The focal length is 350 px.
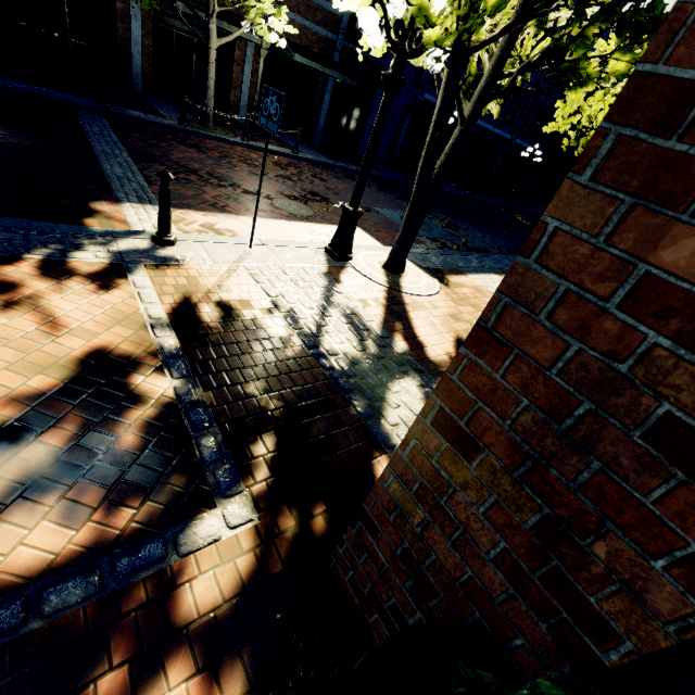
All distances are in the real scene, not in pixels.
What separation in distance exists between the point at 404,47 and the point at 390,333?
3649mm

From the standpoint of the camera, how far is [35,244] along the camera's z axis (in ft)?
12.0

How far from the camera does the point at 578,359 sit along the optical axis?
878 millimetres

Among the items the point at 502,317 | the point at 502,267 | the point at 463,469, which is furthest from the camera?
the point at 502,267

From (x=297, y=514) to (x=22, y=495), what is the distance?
4.95 feet

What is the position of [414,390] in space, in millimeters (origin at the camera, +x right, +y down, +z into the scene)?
(708, 455, 3686)

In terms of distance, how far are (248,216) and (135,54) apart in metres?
11.1

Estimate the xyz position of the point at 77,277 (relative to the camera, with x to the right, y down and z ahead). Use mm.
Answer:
(-2692, -699, 3467)

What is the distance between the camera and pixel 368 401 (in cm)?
332

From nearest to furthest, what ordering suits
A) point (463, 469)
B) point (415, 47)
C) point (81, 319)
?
1. point (463, 469)
2. point (81, 319)
3. point (415, 47)

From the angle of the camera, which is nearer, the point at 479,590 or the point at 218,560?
the point at 479,590

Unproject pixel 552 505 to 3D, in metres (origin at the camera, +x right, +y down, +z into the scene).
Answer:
(0.58, 0.44, 0.98)

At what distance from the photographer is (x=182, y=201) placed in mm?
6250

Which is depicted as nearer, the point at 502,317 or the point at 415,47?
the point at 502,317

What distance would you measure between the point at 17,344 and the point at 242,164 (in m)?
8.87

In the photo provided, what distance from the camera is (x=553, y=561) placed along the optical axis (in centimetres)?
100

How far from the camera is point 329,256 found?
595 centimetres

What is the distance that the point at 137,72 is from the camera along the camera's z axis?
12562 millimetres

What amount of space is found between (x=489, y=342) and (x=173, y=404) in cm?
240

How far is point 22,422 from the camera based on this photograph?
2178 millimetres

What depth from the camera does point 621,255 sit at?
78 centimetres

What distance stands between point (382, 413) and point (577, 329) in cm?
248
